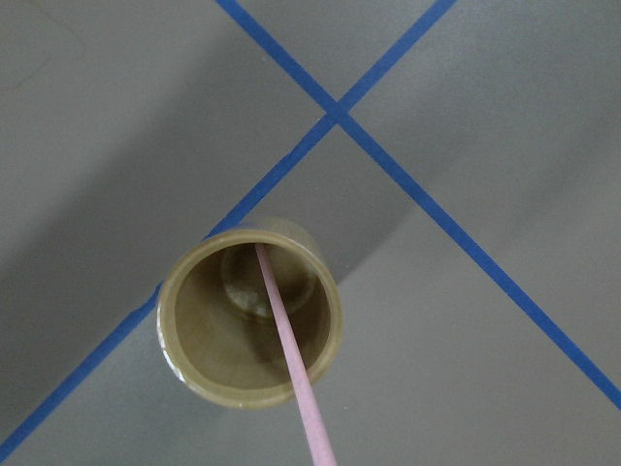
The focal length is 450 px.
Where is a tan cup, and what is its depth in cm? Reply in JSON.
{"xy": [216, 327], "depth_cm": 26.3}
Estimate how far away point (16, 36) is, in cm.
30.7
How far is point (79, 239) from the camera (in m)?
0.321
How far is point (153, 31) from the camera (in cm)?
30.8
